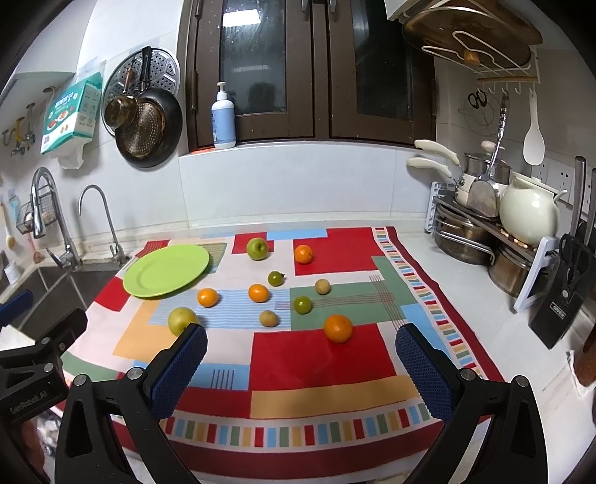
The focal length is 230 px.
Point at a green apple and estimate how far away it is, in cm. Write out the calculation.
Pixel: (257, 248)
Edge pixels: (256, 238), (258, 260)
Apparent size = √((258 - 256)² + (260 - 238)²) = 22 px
Physical size ≈ 5.0 cm
Depth = focal length × physical size / apparent size = 230 × 5.0 / 22 = 52.3 cm
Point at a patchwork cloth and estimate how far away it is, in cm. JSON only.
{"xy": [317, 365], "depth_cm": 27.6}
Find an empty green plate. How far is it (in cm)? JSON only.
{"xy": [167, 270], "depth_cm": 47.4}
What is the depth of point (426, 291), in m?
0.394
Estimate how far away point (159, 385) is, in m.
0.060
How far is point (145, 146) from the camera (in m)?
0.445
